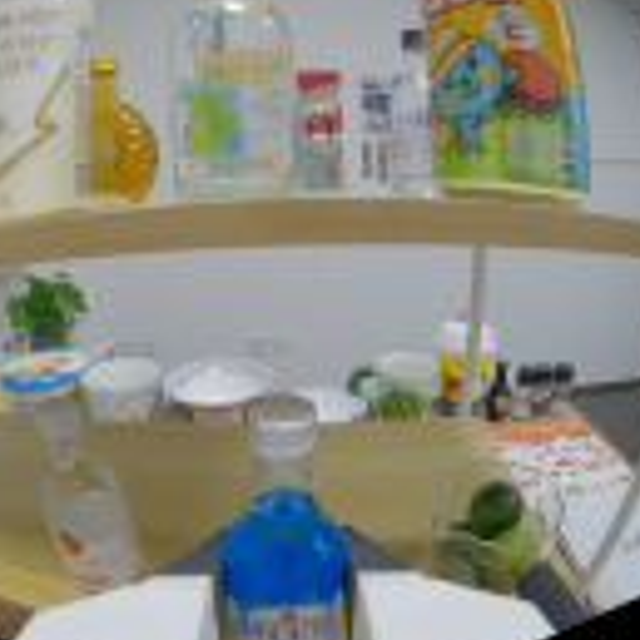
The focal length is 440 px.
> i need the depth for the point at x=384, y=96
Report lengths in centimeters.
177.5
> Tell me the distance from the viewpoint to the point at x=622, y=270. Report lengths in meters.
2.090
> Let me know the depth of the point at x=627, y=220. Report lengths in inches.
3.9
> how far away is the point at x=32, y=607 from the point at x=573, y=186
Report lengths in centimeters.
27.6
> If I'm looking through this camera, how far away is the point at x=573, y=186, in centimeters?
10.7
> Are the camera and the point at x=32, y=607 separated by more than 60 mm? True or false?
true
